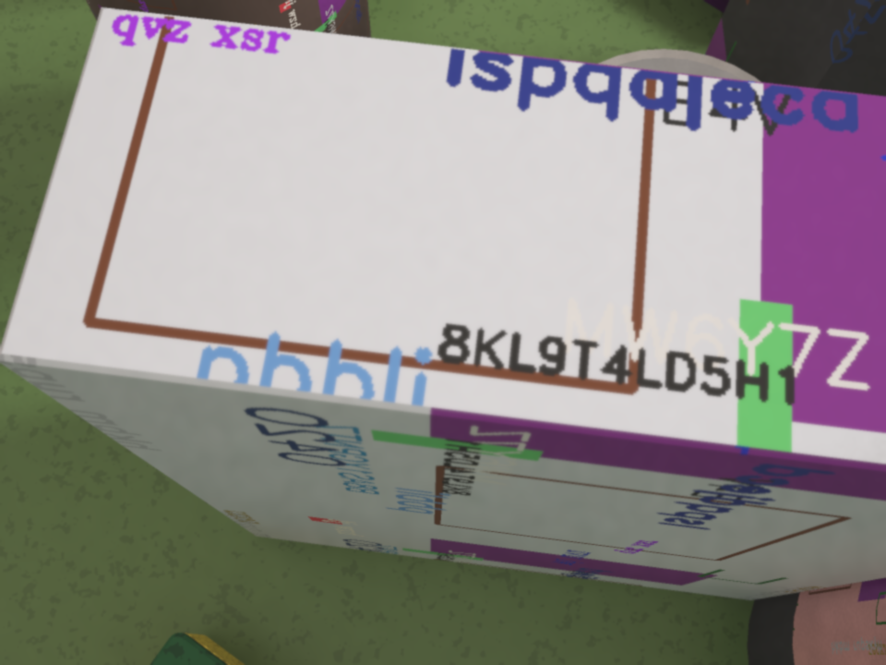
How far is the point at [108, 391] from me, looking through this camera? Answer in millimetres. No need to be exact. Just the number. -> 132
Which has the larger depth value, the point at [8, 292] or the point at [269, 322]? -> point at [8, 292]
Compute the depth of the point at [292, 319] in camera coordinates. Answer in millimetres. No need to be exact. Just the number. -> 125
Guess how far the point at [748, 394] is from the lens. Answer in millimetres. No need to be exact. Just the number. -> 122
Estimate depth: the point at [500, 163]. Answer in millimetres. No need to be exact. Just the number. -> 133
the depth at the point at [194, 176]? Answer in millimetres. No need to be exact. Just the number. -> 132
